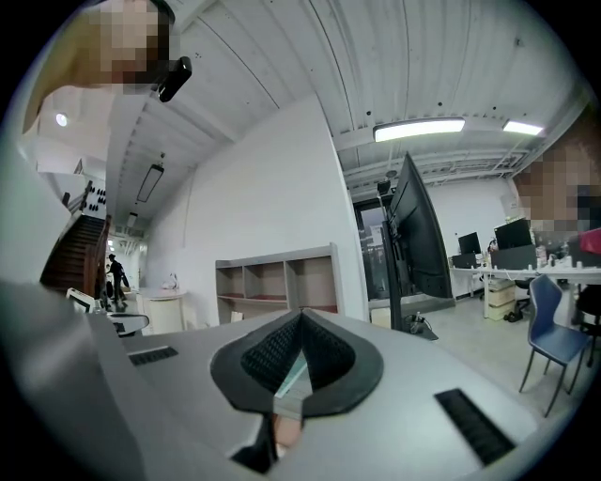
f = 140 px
What depth would a depth sensor at the camera report for the surface at (x=267, y=301)? Tell me briefly.

The camera is 0.75 m from the surface at (x=267, y=301).

Distance between the surface at (x=267, y=301) and the surface at (x=209, y=266) please
Tell me briefly.

0.84 m

Report the depth value at the surface at (x=209, y=266). Tell me briefly.

Estimated at 1.22 m.

